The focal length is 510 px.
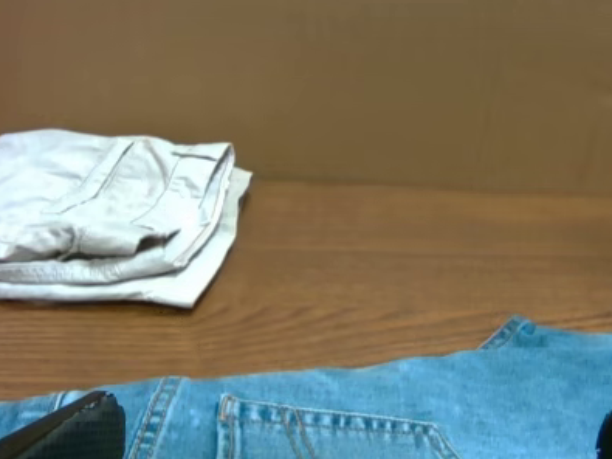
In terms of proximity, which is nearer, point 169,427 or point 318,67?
point 169,427

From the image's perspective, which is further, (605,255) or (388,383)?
(605,255)

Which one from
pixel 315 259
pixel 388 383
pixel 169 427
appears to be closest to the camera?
pixel 169 427

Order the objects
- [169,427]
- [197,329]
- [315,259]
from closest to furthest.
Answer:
[169,427] → [197,329] → [315,259]

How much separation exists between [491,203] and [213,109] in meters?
0.347

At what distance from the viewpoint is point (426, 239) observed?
50.8 cm

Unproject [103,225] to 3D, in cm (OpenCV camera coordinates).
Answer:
(-15.8, -0.3, 41.7)

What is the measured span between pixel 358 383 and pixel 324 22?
0.389 metres

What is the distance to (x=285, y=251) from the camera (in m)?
0.477

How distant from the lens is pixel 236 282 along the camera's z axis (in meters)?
0.432

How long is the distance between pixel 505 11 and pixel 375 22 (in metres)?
0.142

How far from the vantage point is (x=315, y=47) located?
557 millimetres

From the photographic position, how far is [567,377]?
1.078 feet

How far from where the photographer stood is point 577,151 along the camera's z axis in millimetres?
600

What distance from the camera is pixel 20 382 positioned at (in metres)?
0.331

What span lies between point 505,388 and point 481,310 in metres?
0.093

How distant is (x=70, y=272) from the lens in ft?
1.318

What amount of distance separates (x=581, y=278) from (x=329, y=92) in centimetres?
33.6

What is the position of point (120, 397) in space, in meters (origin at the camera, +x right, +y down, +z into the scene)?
(-0.110, 0.100, 0.311)

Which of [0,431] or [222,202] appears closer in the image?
[0,431]

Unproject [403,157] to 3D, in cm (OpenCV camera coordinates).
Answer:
(12.1, -8.9, 61.5)

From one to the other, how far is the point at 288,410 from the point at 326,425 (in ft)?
0.083

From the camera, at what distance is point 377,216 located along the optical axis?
55.0 cm
